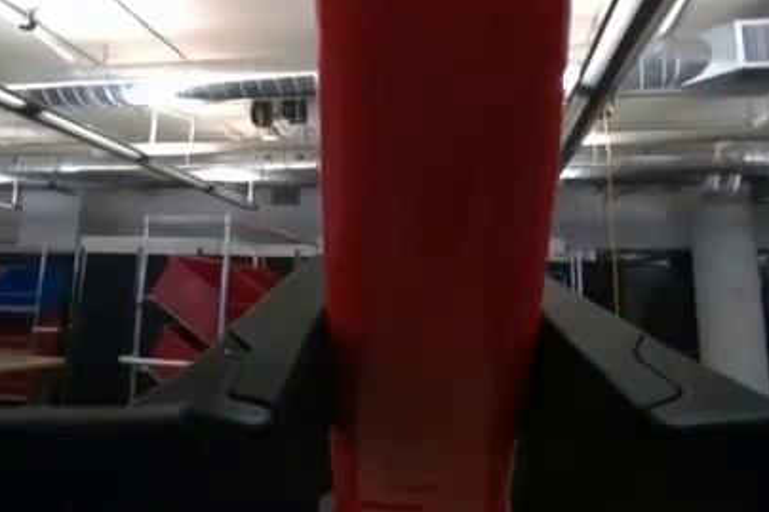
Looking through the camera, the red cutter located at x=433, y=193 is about 0.070 m away.
